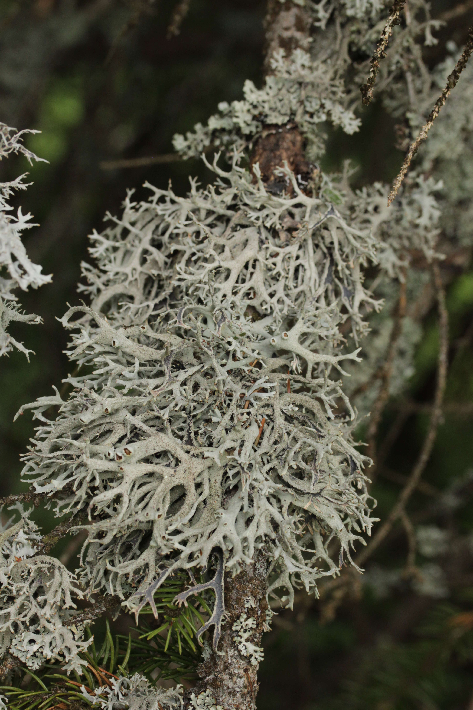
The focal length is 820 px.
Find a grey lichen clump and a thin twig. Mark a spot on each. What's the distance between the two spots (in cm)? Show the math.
Grey lichen clump: at (215, 388), depth ≈ 14.5 cm
Thin twig: at (432, 424), depth ≈ 19.4 cm
Gap in the image plane ≈ 5.1 cm
Depth gap = 19.4 - 14.5 = 4.9 cm
Total distance = √(gap in the image plane² + depth gap²) = √(5.1² + 4.9²) = 7.1 cm
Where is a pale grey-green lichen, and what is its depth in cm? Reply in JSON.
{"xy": [278, 107], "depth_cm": 17.2}
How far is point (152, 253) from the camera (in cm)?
16.7
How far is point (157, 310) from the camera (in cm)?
16.1
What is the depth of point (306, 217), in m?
0.16
